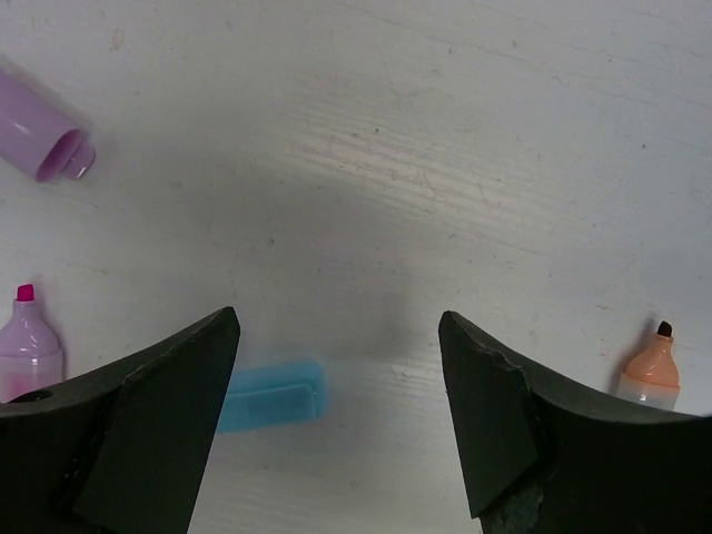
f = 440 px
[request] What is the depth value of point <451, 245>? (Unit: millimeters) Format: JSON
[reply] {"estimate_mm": 176}
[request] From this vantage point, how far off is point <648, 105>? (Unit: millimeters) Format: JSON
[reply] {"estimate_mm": 172}
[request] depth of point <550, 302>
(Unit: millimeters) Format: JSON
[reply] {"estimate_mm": 183}
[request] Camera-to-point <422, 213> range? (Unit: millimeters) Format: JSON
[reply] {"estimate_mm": 173}
